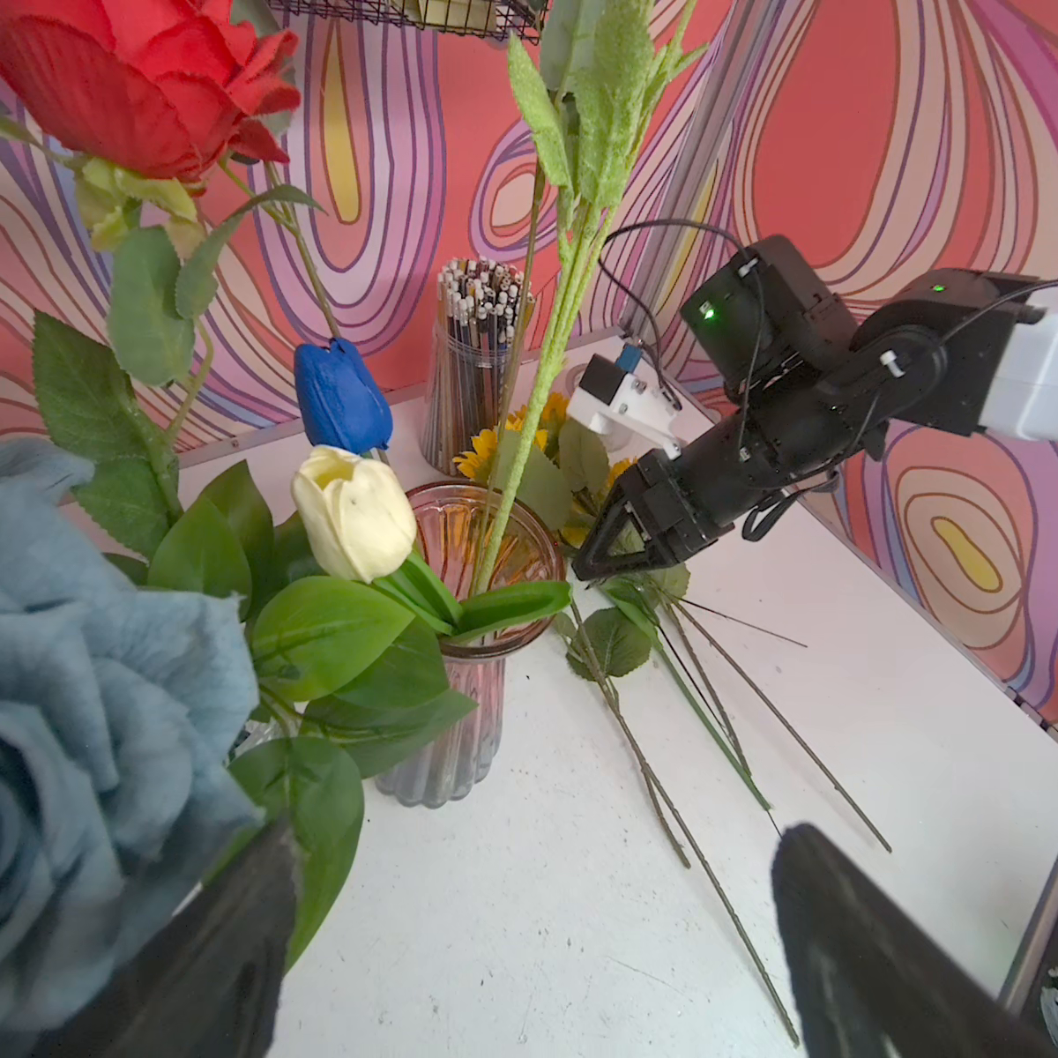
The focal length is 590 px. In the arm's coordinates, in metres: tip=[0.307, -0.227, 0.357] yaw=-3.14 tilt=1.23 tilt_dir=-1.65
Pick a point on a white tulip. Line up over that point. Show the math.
White tulip: pixel (349, 497)
Where the gripper would land: (387, 1038)
Error right in the image ≈ -0.048 m
Error up in the image ≈ 0.093 m
Image right, in the arm's axes = (cos(yaw), sin(yaw)) = (cos(-3.14), sin(-3.14)) = (-1.000, -0.002)
Image up, in the arm's axes = (-sin(yaw), cos(yaw)) = (0.002, -1.000)
Move = error right · image right + error up · image up = -0.048 · (-1.000, -0.002) + 0.093 · (0.002, -1.000) = (0.048, -0.093) m
Goal = tip + move = (0.307, -0.227) + (0.048, -0.093) = (0.355, -0.320) m
Distance to move = √(0.048² + (-0.093)²) = 0.105 m
Lined up before the move (within 0.02 m)? 0.105 ≥ 0.02, so no
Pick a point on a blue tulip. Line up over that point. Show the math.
Blue tulip: pixel (344, 406)
Where the gripper would land: (387, 1038)
Error right in the image ≈ -0.061 m
Error up in the image ≈ 0.150 m
Image right, in the arm's axes = (cos(yaw), sin(yaw)) = (cos(-3.14), sin(-3.14)) = (-1.000, -0.002)
Image up, in the arm's axes = (-sin(yaw), cos(yaw)) = (0.002, -1.000)
Move = error right · image right + error up · image up = -0.061 · (-1.000, -0.002) + 0.150 · (0.002, -1.000) = (0.061, -0.150) m
Goal = tip + move = (0.307, -0.227) + (0.061, -0.150) = (0.368, -0.377) m
Distance to move = √(0.061² + (-0.150)²) = 0.162 m
Lined up before the move (within 0.02 m)? 0.162 ≥ 0.02, so no
